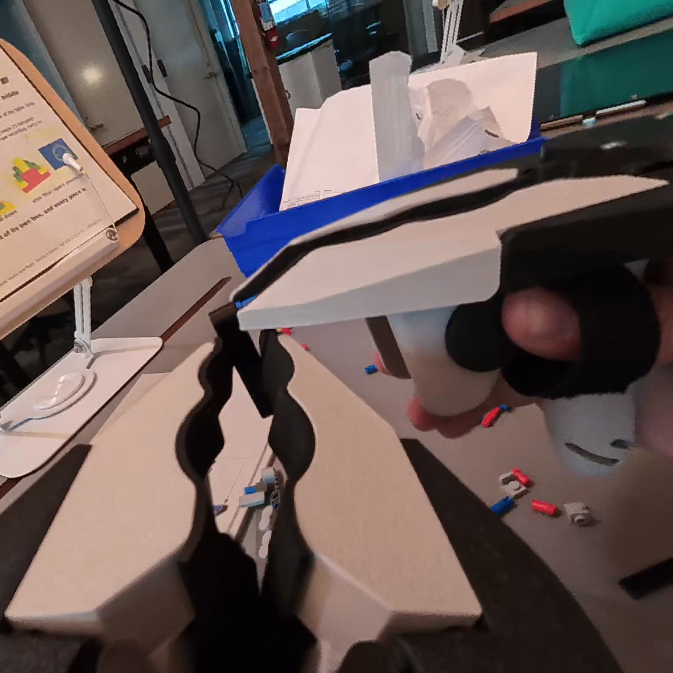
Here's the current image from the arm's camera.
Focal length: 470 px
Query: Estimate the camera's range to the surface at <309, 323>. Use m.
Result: I'd say 0.124m.
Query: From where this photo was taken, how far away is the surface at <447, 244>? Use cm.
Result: 12.0cm or so.
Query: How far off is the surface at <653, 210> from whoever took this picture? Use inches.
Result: That's 4.5in.
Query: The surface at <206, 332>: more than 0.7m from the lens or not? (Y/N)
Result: N
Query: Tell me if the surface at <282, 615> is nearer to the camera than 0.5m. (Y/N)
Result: Y
